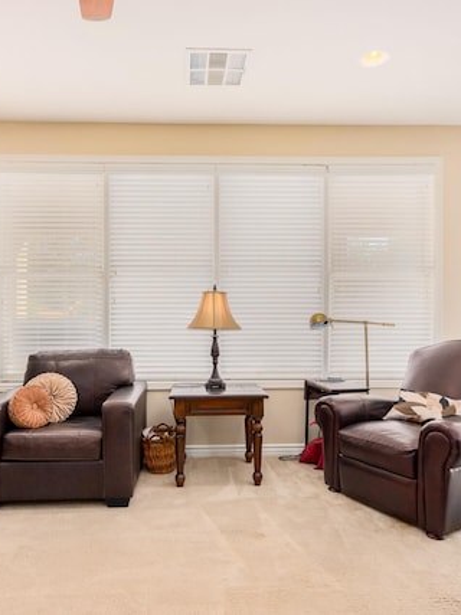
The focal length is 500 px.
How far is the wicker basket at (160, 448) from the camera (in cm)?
355.9
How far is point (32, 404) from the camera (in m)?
3.143
